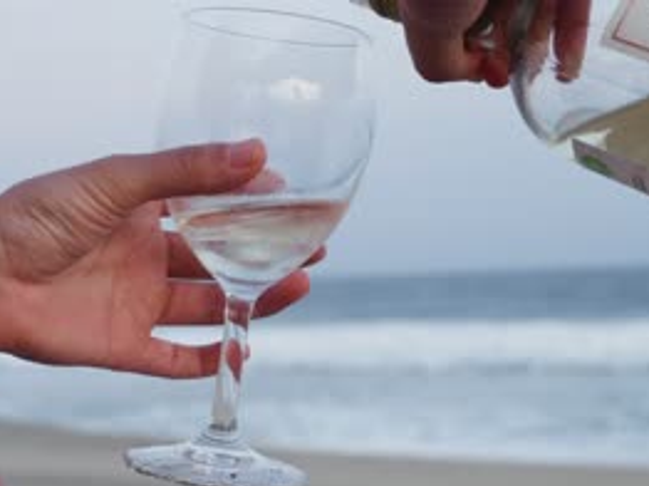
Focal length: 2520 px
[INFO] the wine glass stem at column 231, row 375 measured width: 0.009 meters
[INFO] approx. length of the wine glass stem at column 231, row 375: 0.059 meters
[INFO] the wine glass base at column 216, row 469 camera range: 0.947 meters
